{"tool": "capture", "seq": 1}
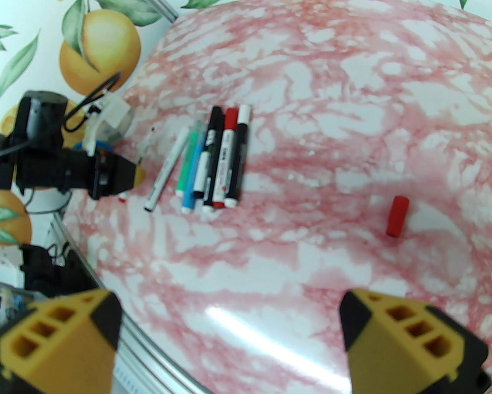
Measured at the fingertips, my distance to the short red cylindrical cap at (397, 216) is 19.1 centimetres.
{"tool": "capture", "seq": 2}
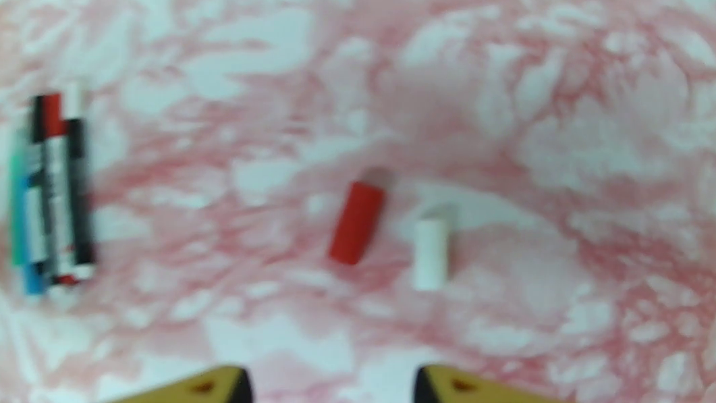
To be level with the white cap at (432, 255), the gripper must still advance 9.6 centimetres.
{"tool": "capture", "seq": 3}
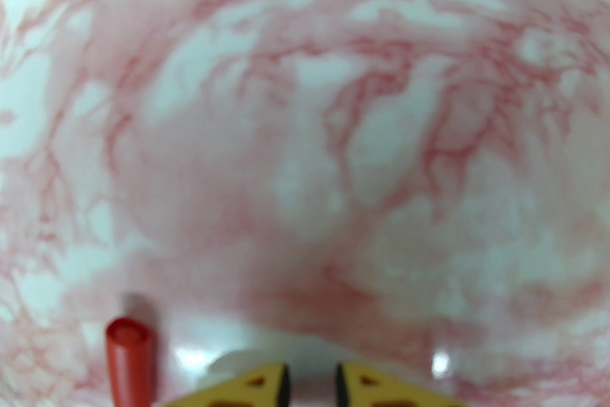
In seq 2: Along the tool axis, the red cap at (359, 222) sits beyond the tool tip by 11.3 centimetres.
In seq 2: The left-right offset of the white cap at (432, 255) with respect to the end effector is 4.1 centimetres to the right.
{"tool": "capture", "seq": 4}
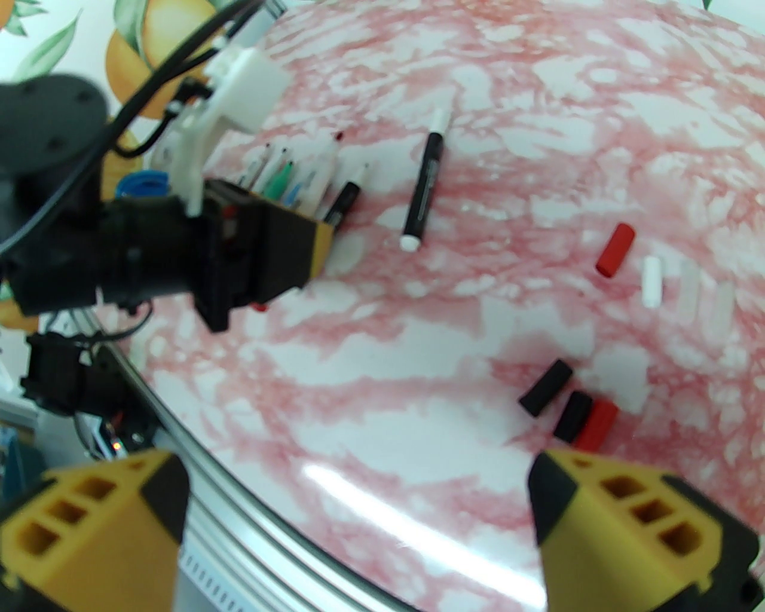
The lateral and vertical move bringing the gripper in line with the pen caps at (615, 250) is 16.6 centimetres to the right and 0.6 centimetres up.
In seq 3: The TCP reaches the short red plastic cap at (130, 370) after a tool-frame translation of 6.0 centimetres to the left, 0.1 centimetres down and 0.2 centimetres back.
